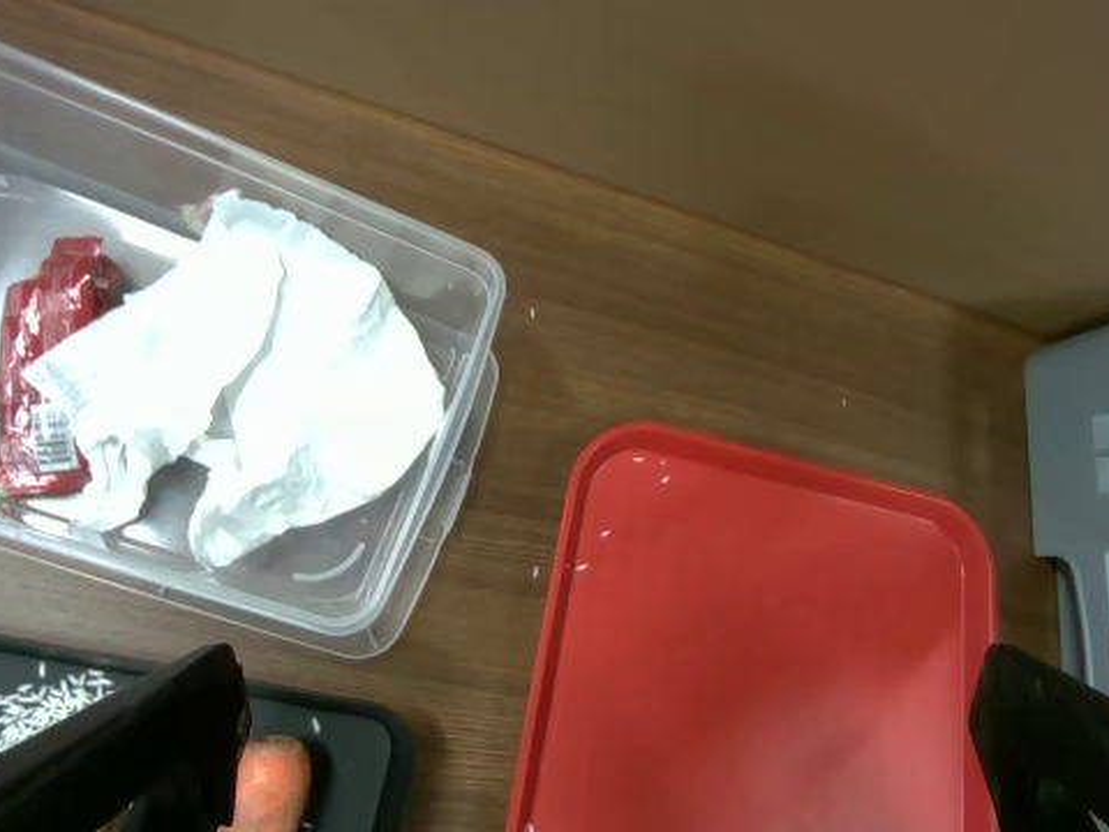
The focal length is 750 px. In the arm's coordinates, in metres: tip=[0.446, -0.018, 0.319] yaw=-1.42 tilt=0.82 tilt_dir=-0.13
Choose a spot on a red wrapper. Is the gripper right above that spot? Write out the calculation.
Red wrapper: pixel (63, 299)
Where the gripper would land: (427, 669)
Offset right in the picture: about -0.192 m
Offset up in the picture: about 0.168 m
Picture right, in the arm's axes = (cos(yaw), sin(yaw)) = (cos(-1.42), sin(-1.42)) = (0.150, -0.989)
Picture up, in the arm's axes = (-sin(yaw), cos(yaw)) = (0.989, 0.150)
Move = offset right * picture right + offset up * picture up = -0.192 * (0.150, -0.989) + 0.168 * (0.989, 0.150) = (0.137, 0.215) m
Goal = tip + move = (0.446, -0.018) + (0.137, 0.215) = (0.583, 0.197) m
Length of the move = sqrt(0.137^2 + 0.215^2) = 0.255 m
Lined up (within 0.02 m)? 0.255 >= 0.02, so no
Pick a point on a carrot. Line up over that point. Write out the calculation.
Carrot: pixel (273, 782)
Where the gripper would land: (427, 669)
Offset right in the picture: about -0.065 m
Offset up in the picture: about -0.049 m
Picture right, in the arm's axes = (cos(yaw), sin(yaw)) = (cos(-1.42), sin(-1.42)) = (0.150, -0.989)
Picture up, in the arm's axes = (-sin(yaw), cos(yaw)) = (0.989, 0.150)
Move = offset right * picture right + offset up * picture up = -0.065 * (0.150, -0.989) + (-0.049) * (0.989, 0.150) = (-0.058, 0.057) m
Goal = tip + move = (0.446, -0.018) + (-0.058, 0.057) = (0.388, 0.039) m
Length of the move = sqrt((-0.058)^2 + 0.057^2) = 0.081 m
Already lined up (within 0.02 m)? 0.081 >= 0.02, so no
